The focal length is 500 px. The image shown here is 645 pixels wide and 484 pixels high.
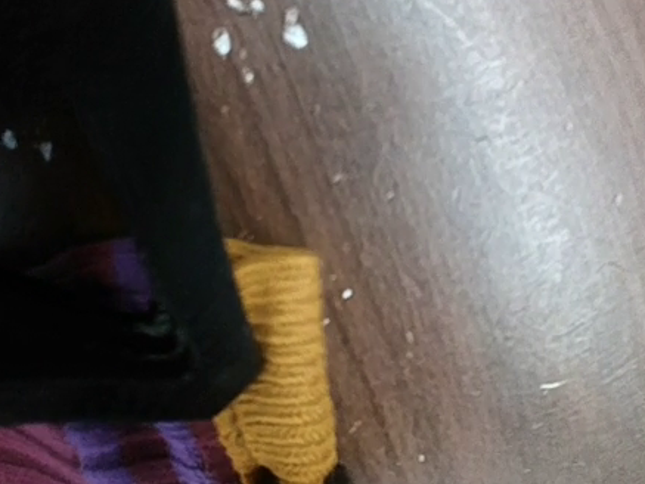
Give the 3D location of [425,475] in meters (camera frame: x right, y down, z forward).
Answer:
(0.023, 0.050, 0.098)

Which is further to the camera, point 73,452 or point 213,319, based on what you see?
point 73,452

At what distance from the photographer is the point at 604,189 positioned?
8.6 cm

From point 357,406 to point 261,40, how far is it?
2.81 inches

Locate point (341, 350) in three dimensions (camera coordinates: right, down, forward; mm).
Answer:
(4, 20, 93)

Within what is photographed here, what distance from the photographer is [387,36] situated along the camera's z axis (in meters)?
0.082

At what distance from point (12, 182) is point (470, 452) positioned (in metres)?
0.111

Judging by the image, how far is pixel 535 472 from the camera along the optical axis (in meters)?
0.098

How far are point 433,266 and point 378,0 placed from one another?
1.92 inches

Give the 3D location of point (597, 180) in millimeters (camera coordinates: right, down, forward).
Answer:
(53, -12, 86)

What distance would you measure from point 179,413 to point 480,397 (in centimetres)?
5.9

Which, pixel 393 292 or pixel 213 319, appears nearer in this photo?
pixel 213 319

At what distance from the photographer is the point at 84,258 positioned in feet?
0.288

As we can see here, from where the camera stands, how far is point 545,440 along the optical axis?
96 mm

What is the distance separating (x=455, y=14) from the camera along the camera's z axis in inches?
3.19

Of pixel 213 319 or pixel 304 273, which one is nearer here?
pixel 213 319

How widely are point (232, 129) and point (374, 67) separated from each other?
27 millimetres

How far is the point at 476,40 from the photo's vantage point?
3.22 inches

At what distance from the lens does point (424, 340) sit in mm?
92

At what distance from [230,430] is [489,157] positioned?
0.224 ft

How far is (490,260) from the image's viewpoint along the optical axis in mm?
89
